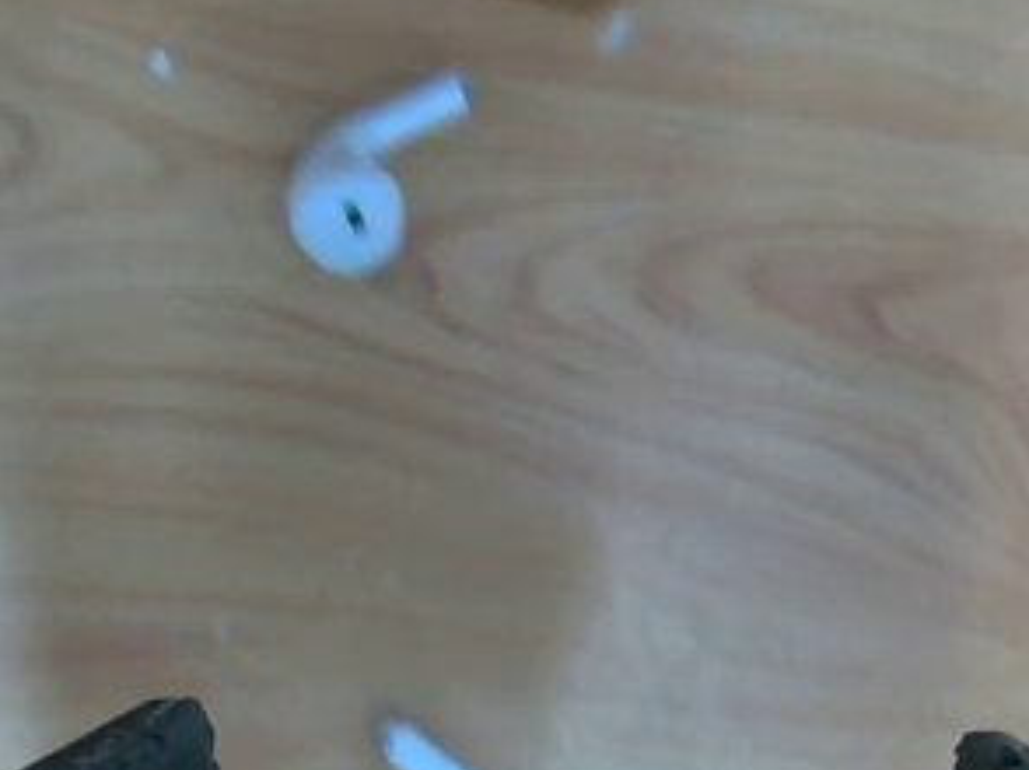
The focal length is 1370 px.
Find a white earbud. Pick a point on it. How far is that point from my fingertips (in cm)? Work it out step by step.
Where the fingertips would meet: pixel (571, 753), depth ~ 14.9 cm
White earbud: pixel (351, 211), depth ~ 18.8 cm
Ahead = object depth - fingertip depth = 18.8 - 14.9 = 3.9 cm
Right of the fingertips ~ -3.0 cm
Down from the fingertips ~ -7.0 cm
Straight-line distance = sqrt(ahead**2 + right**2 + down**2) = sqrt(3.9**2 + (-3.0)**2 + (-7.0)**2) = 8.6 cm
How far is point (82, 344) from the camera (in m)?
0.188
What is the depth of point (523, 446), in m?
0.206
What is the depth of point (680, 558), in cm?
21.5
